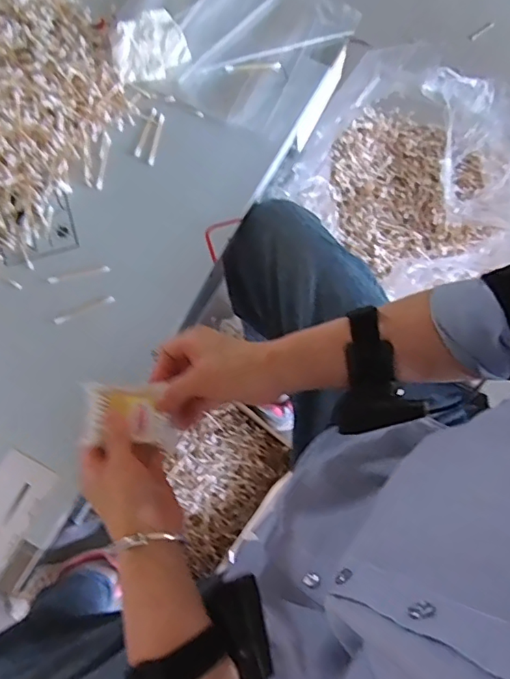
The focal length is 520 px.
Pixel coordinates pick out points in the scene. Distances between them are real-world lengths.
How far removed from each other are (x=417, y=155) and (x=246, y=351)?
777mm

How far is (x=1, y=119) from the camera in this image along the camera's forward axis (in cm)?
57.2

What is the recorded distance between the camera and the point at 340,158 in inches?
38.21

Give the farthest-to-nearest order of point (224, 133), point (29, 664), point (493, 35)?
point (493, 35) > point (224, 133) > point (29, 664)

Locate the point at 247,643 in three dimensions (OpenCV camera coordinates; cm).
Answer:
(-0.6, 22.4, 38.0)

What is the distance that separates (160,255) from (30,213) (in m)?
0.164

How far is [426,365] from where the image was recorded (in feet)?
1.375

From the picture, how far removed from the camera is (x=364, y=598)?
27.8 cm

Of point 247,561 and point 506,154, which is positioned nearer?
point 247,561

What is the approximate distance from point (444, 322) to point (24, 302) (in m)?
0.441

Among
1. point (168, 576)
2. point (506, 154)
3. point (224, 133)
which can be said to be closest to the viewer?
point (168, 576)

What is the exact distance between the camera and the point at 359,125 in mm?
1003

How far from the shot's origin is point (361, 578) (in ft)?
0.977

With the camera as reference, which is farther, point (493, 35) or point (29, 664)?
point (493, 35)

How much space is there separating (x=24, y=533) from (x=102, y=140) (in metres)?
0.464

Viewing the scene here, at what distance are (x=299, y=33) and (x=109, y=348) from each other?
18.53 inches

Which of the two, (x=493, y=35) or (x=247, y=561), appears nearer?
(x=247, y=561)

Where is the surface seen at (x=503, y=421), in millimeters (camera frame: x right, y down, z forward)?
(141, 47, 313)

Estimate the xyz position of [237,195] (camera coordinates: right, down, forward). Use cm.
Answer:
(-2.3, -17.6, 63.7)

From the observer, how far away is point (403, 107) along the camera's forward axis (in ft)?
3.499

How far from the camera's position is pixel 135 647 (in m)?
0.348

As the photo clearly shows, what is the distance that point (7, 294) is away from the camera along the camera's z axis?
57.5cm

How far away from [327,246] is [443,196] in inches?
18.51
